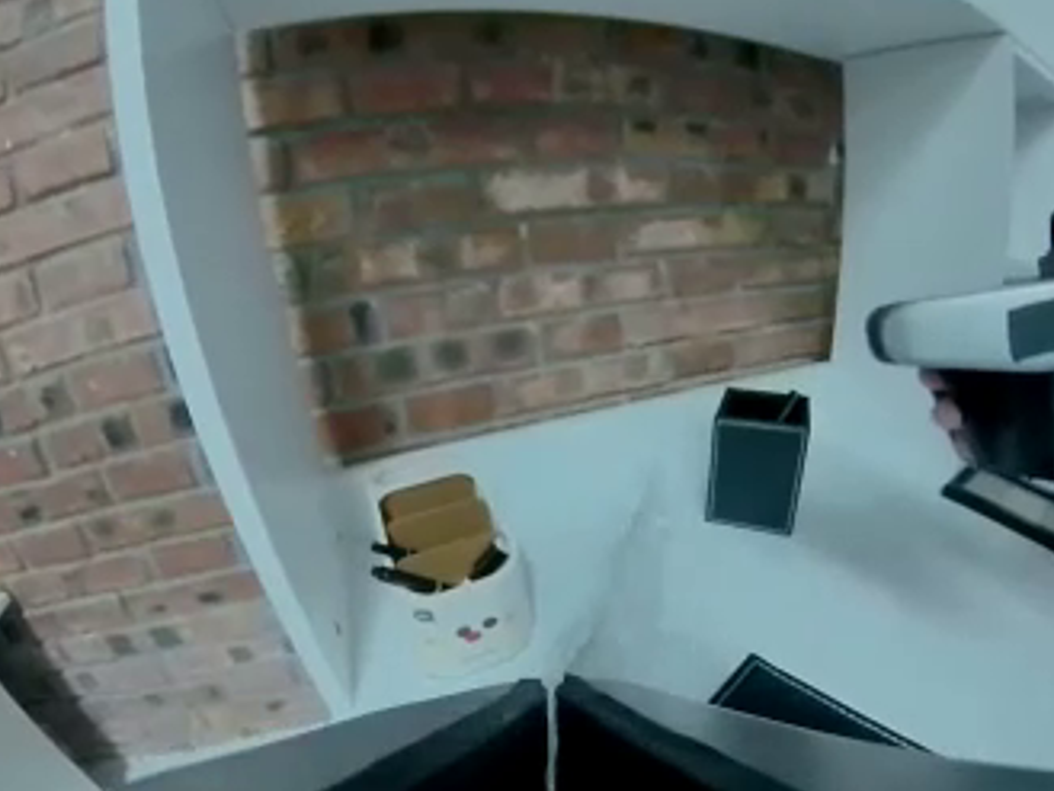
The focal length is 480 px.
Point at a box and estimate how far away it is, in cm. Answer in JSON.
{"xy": [760, 430], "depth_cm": 40.3}
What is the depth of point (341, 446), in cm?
53.7
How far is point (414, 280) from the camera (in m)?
0.493
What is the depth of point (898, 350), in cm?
15.7
